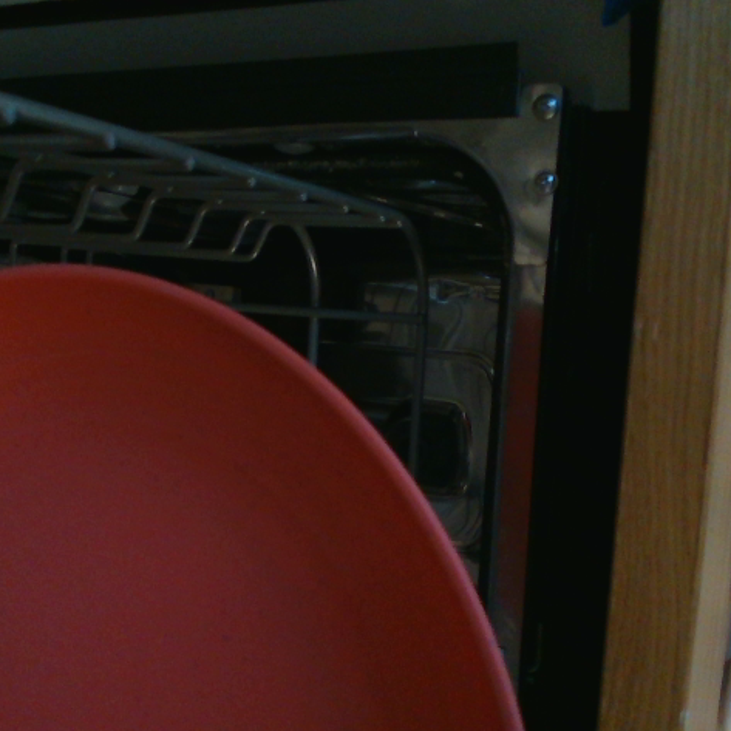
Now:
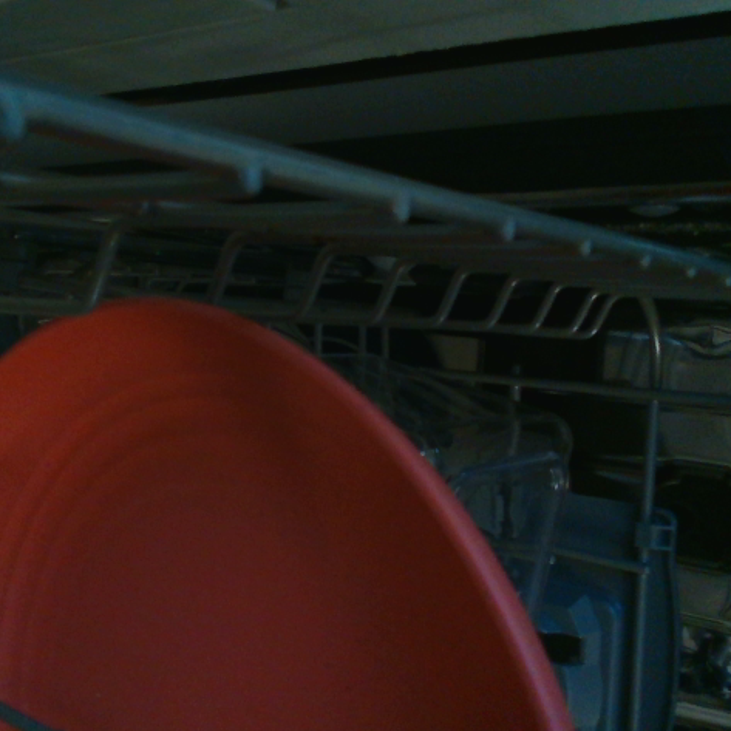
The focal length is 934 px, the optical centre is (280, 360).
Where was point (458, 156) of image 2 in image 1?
[135, 95]
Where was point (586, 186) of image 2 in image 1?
[236, 124]
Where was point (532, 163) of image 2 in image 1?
[193, 102]
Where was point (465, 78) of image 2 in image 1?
[135, 23]
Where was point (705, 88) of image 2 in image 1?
[319, 41]
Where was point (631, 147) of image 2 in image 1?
[268, 91]
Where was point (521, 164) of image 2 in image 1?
[185, 103]
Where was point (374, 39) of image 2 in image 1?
out of view
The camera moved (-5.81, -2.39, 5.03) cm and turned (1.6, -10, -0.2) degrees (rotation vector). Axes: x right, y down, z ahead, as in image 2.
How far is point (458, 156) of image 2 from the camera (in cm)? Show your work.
In image 1: (135, 95)
Lens distortion: small
Corrected for the turn = (135, 95) rotated by (-1.6, 10, 0.2) degrees = (300, 126)
Shift in x = 300 − 458 = -158 px
Pixels from centre = 300 − 280 = 20 px
Depth = (focal length × move right − pixels from centre × move ahead) / shift = (934 × (-5.81) − 20 × 5.03) / (-158) = (-5426.54 − 100.6) / (-158) = -5527.14 / (-158) = 35.0 cm
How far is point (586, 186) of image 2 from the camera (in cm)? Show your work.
In image 1: (236, 124)
Lens distortion: small
Corrected for the turn = (236, 124) rotated by (-1.6, 10, 0.2) degrees = (400, 150)
Shift in x = 400 − 586 = -186 px
Pixels from centre = 400 − 280 = 120 px
Depth = (focal length × move right − pixels from centre × move ahead) / shift = (934 × (-5.81) − 120 × 5.03) / (-186) = (-5426.54 − 603.6) / (-186) = -6030.14 / (-186) = 32.4 cm
